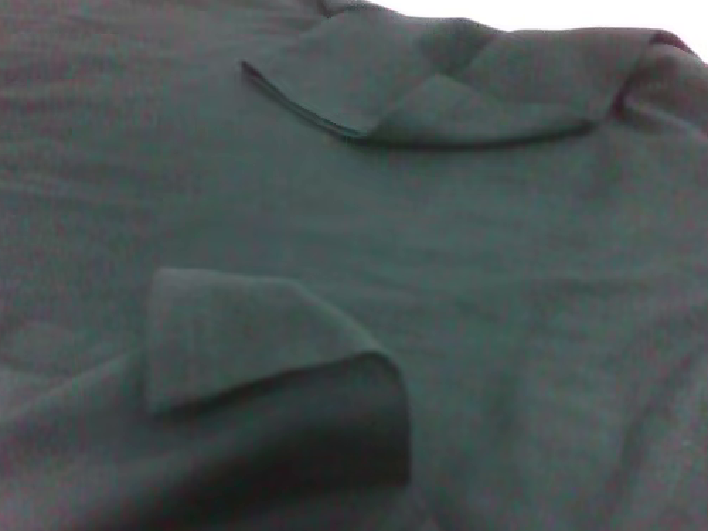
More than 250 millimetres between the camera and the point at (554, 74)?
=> Yes
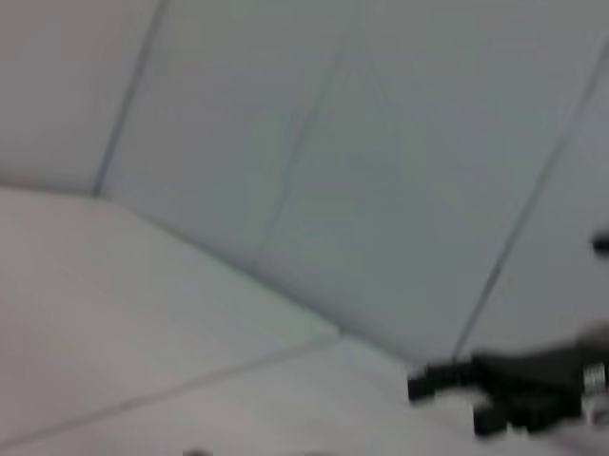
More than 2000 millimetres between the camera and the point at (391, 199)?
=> No
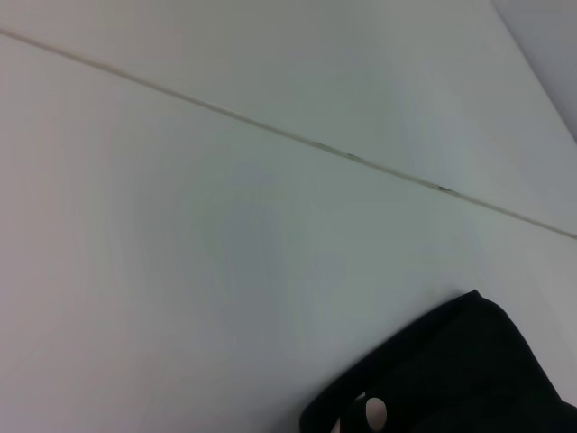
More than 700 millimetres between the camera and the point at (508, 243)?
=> No
